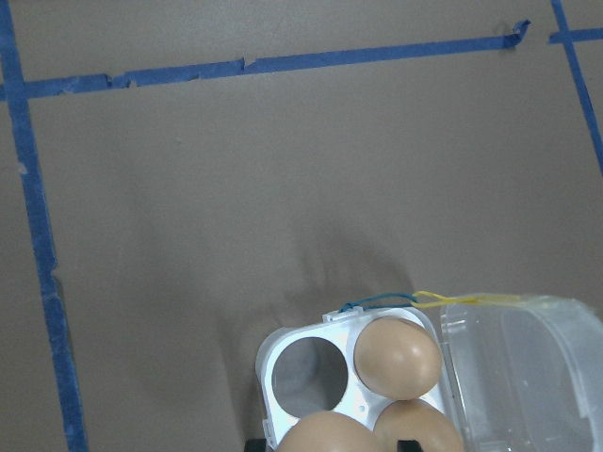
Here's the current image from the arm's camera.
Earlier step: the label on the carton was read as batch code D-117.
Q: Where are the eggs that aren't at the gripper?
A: They are sitting in the cups of the white carton.
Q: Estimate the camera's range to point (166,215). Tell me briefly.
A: The camera is 25.4 centimeters from point (166,215).
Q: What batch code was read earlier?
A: The batch code read earlier was D-117.
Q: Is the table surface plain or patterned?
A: Plain
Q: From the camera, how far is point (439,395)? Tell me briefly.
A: It's 24.8 centimeters away.
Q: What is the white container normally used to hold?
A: Eggs
